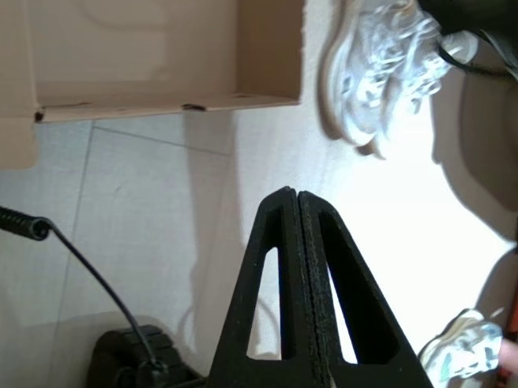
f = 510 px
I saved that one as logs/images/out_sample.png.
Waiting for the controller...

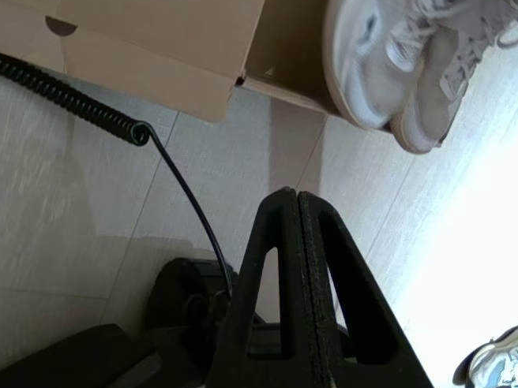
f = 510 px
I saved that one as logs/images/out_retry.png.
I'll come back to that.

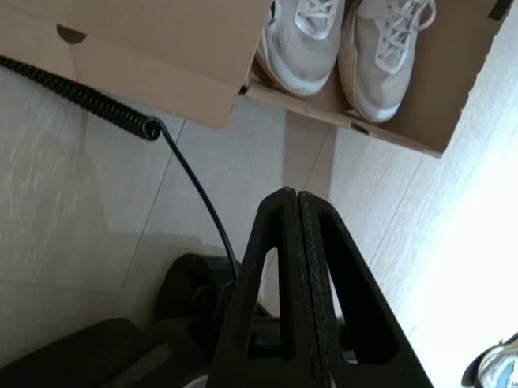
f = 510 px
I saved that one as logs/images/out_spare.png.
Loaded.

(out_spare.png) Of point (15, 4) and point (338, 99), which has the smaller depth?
point (15, 4)
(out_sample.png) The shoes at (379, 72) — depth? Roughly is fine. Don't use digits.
eighty-one centimetres
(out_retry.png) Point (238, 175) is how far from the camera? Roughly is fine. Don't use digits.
sixty-six centimetres
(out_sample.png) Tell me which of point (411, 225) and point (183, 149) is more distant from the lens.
point (411, 225)
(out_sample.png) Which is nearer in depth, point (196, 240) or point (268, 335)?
point (196, 240)
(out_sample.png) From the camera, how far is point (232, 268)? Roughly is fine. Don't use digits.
seventy-seven centimetres
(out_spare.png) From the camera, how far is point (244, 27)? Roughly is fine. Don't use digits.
forty-six centimetres
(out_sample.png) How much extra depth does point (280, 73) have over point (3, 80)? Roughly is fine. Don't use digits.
nineteen centimetres
